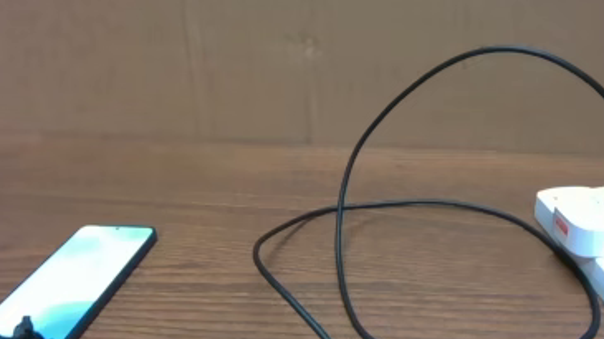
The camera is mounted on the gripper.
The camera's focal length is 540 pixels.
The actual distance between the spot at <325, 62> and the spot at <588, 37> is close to 28.0 centimetres.
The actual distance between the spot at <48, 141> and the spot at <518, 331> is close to 63.0 centimetres.
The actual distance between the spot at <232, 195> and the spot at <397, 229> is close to 17.5 centimetres.
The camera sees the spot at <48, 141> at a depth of 73.0 centimetres.
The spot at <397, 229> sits 47.1 centimetres from the camera.
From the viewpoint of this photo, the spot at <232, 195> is 55.0 centimetres away.
